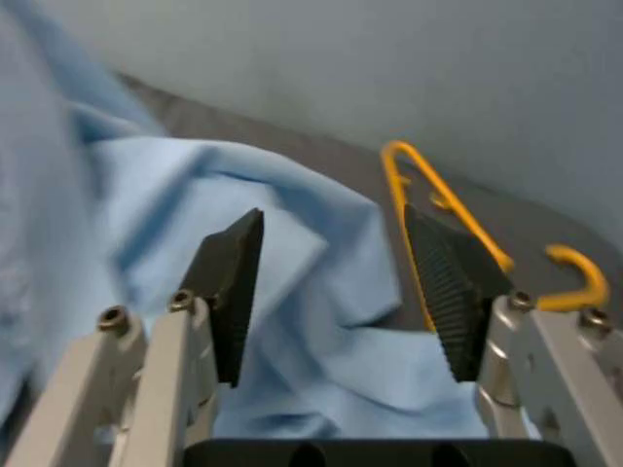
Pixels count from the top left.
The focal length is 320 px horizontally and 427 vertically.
> In three-dimensional space, how far apart are the point at 557,280 and the point at 546,21?
218mm
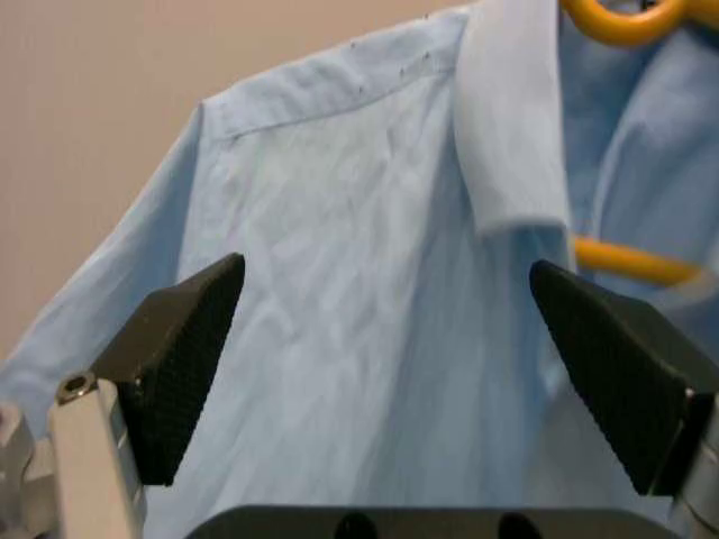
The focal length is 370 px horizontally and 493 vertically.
> In three-dimensional space, how far apart are the point at 149,65 and the point at 90,236?
170mm
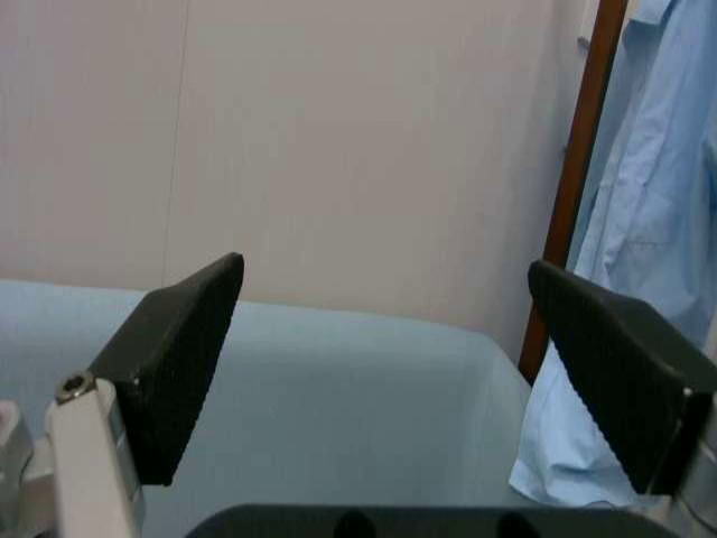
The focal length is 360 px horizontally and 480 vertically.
> In three-dimensional space, how far apart are the point at 396,175 and the point at 99,77?
476mm
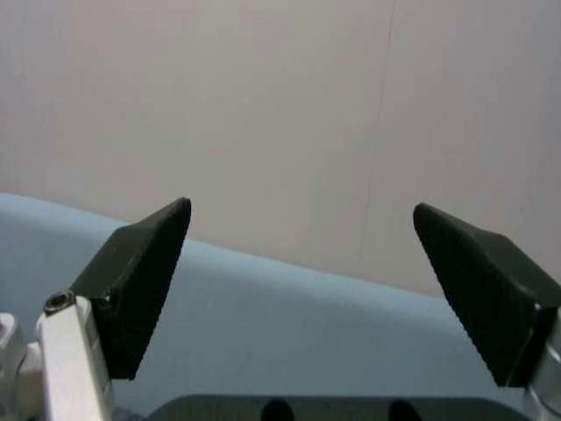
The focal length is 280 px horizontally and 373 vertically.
> In three-dimensional space, how far apart are the point at 178,107 and the point at 500,273?
475mm
